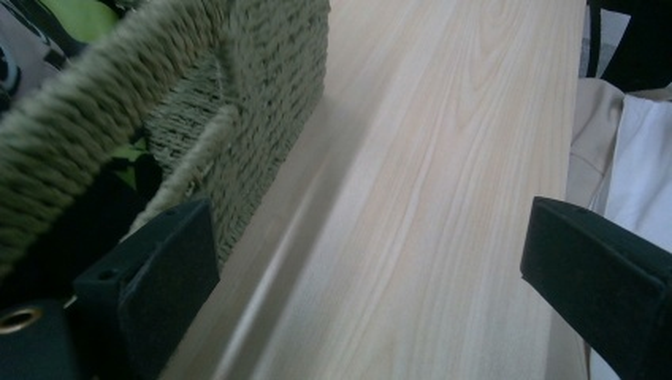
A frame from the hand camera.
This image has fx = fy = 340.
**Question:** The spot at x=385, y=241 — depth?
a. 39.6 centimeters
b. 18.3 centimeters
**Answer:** b

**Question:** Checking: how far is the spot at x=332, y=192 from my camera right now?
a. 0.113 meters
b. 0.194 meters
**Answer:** b

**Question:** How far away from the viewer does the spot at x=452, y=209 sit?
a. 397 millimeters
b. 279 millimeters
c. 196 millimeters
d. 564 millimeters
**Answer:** c

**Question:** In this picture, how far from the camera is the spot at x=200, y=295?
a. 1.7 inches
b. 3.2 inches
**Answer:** b

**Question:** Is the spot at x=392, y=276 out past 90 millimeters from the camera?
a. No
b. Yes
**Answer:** b

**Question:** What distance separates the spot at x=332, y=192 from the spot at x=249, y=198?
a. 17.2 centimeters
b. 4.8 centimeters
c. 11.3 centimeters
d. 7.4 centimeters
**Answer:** b

